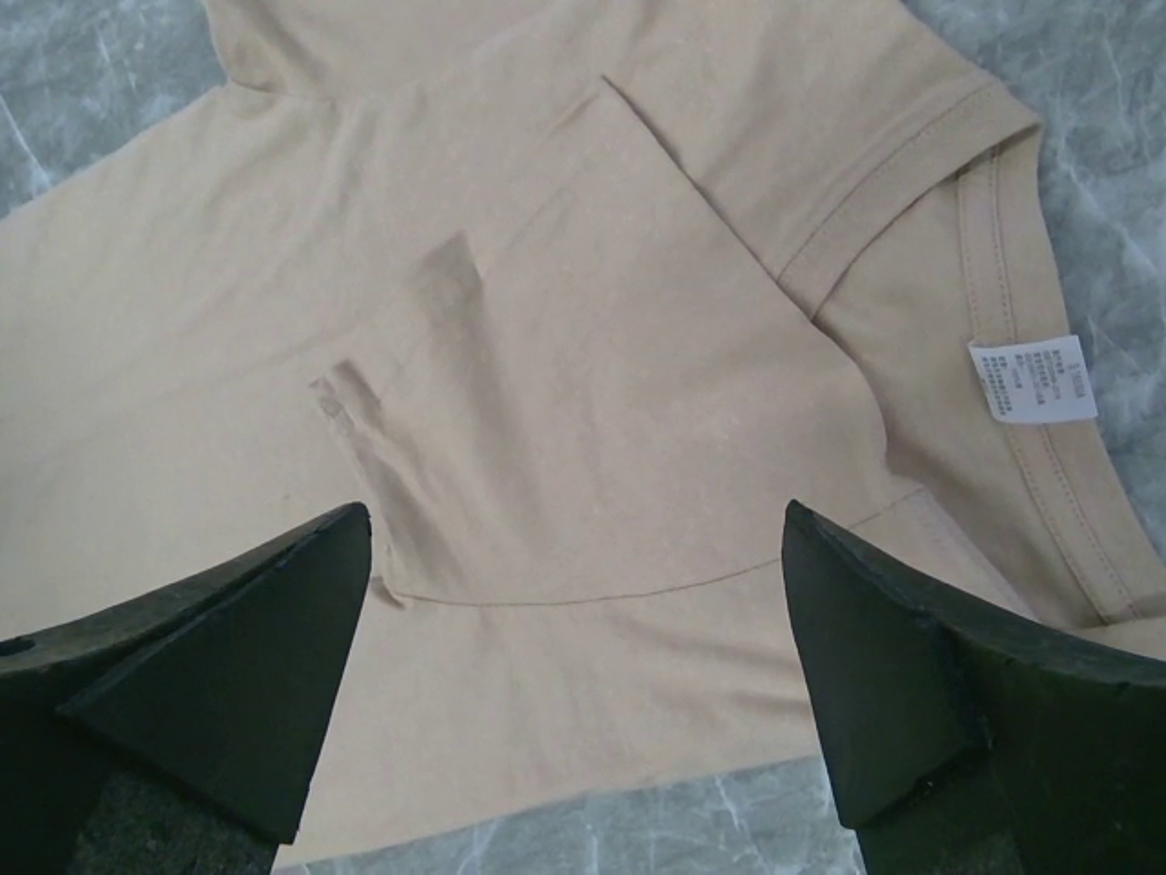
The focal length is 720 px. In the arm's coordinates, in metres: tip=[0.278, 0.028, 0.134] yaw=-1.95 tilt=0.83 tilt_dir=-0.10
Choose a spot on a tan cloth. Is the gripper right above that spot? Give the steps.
Tan cloth: pixel (638, 281)
Spot straight below the gripper: (683, 456)
Offset right in the image ≈ -0.016 m
Offset up in the image ≈ 0.066 m
Image right, in the arm's axes = (cos(yaw), sin(yaw)) = (cos(-1.95), sin(-1.95)) = (-0.370, -0.929)
Image up, in the arm's axes = (-sin(yaw), cos(yaw)) = (0.929, -0.370)
Move = offset right * image right + offset up * image up = -0.016 * (-0.370, -0.929) + 0.066 * (0.929, -0.370) = (0.067, -0.010) m
Target = tip + move = (0.278, 0.028) + (0.067, -0.010) = (0.345, 0.018) m
Length of the move = sqrt(0.067^2 + (-0.010)^2) = 0.068 m
Lined up (within 0.02 m)? 0.068 >= 0.02, so no
